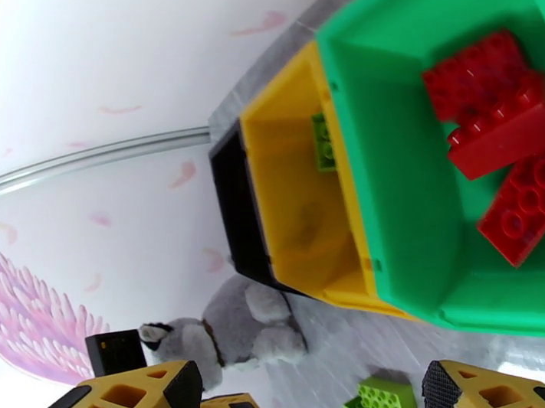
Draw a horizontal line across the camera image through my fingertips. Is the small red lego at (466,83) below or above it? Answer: In the camera image, the small red lego at (466,83) is above the fingertips.
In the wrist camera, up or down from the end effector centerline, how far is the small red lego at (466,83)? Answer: A correction of 8.2cm up.
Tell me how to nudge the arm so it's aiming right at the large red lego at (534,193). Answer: Just 10.0cm right and 4.0cm up.
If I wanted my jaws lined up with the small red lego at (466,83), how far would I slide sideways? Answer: Maybe 7.9cm right.
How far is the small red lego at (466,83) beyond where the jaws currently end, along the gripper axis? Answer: Close to 10.1cm.
